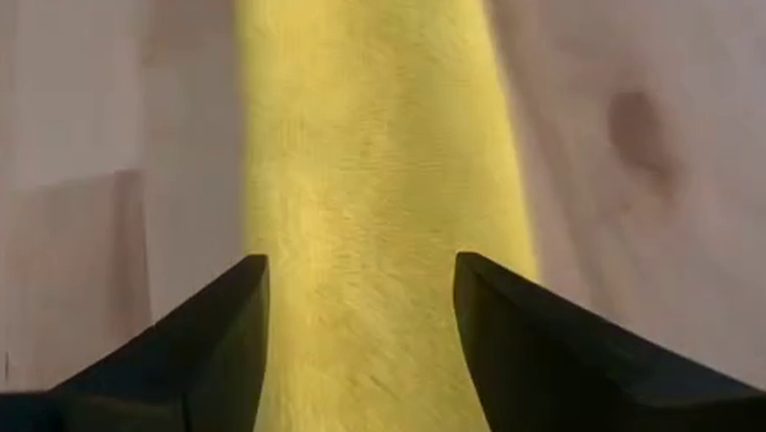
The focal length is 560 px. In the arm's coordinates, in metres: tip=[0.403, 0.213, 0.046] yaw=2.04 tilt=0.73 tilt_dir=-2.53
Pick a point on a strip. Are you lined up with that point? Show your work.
Strip: pixel (357, 96)
Spot straight below the gripper: (373, 309)
Error right in the picture ~ -0.002 m
Error up in the picture ~ 0.066 m
Picture right, in the arm's axes = (cos(yaw), sin(yaw)) = (cos(2.04), sin(2.04)) = (-0.452, 0.892)
Picture up, in the arm's axes = (-sin(yaw), cos(yaw)) = (-0.892, -0.452)
Move = error right * picture right + error up * picture up = -0.002 * (-0.452, 0.892) + 0.066 * (-0.892, -0.452) = (-0.058, -0.032) m
Goal = tip + move = (0.403, 0.213) + (-0.058, -0.032) = (0.345, 0.181) m
Distance to move = sqrt((-0.058)**2 + (-0.032)**2) = 0.066 m
Lined up (within 0.02 m)? 0.066 >= 0.02, so no
